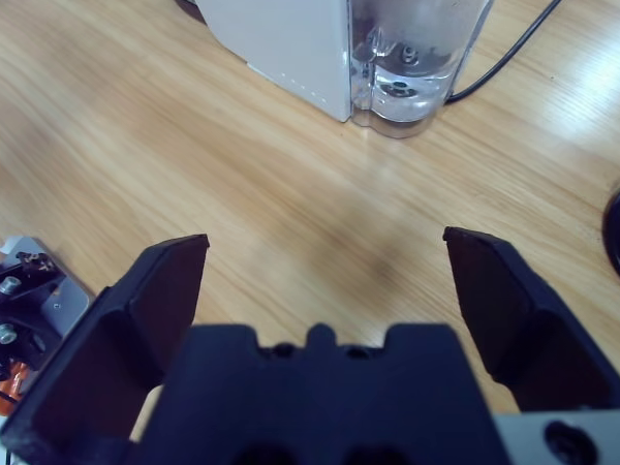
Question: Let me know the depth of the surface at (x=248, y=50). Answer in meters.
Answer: 0.30 m

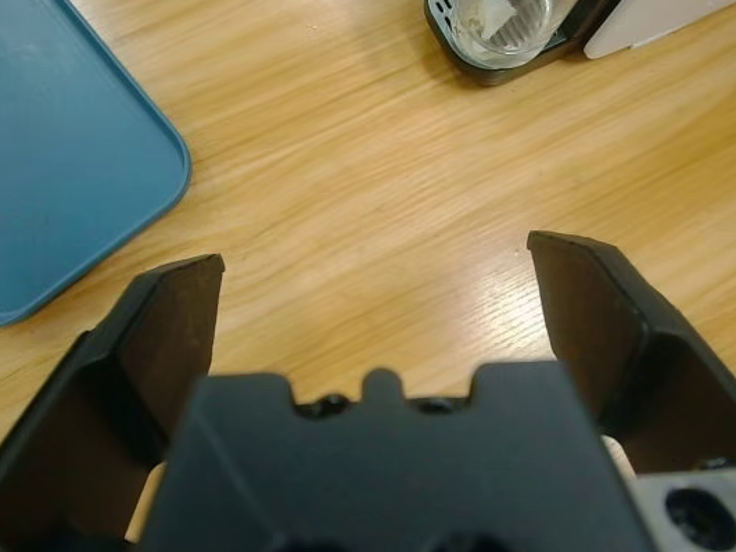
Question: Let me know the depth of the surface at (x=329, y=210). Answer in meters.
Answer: 0.27 m

